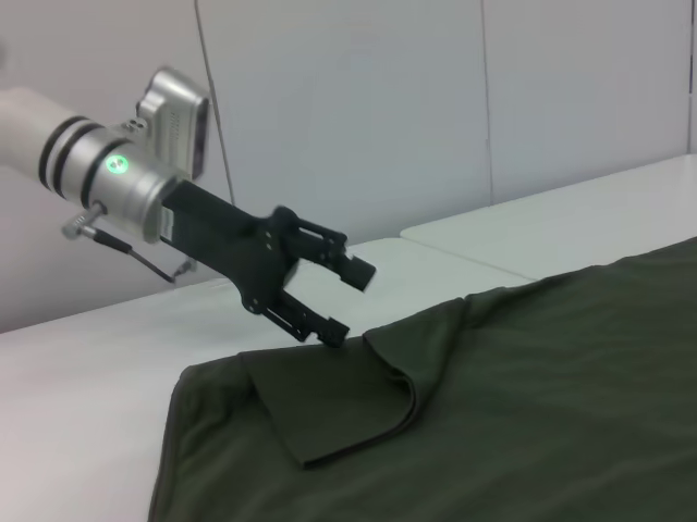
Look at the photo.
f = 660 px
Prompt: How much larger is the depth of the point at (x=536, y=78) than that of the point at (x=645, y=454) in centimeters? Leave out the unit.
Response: 59.2

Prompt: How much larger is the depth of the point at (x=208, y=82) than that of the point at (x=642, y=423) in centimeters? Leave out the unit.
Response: 38.3

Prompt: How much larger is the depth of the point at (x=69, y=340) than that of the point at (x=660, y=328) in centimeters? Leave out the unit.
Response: 13.8

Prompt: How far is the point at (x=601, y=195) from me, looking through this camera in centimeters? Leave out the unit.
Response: 94.0

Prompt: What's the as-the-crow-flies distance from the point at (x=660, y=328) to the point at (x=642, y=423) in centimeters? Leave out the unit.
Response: 14.1

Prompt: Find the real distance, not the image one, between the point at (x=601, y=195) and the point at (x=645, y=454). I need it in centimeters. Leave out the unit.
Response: 64.5

